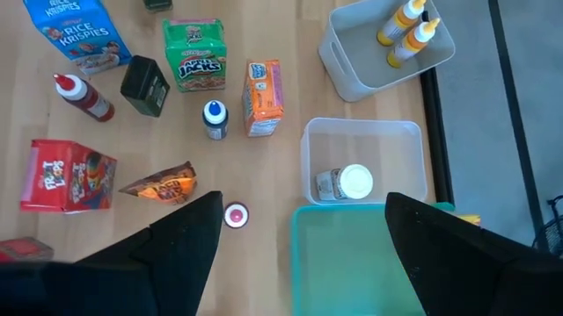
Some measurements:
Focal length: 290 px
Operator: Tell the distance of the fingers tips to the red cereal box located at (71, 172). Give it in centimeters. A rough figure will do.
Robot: Roughly 30 cm.
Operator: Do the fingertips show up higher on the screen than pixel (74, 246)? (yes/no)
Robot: Yes.
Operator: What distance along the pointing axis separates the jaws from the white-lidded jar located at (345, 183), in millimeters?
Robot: 233 mm or so.
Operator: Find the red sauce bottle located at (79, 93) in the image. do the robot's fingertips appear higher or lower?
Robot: The robot's fingertips are lower in the image.
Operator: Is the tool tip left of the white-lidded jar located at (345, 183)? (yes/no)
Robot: Yes
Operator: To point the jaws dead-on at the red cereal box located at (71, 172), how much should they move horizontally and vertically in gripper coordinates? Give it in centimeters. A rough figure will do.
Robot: In the gripper's own frame, pointing the fingers straight at the red cereal box located at (71, 172) calls for a shift of 23 cm to the left and 7 cm down.
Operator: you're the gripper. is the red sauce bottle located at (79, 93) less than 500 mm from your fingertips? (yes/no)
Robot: Yes
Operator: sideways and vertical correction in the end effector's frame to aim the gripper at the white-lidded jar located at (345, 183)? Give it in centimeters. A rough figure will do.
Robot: Go 7 cm to the right and 10 cm down.
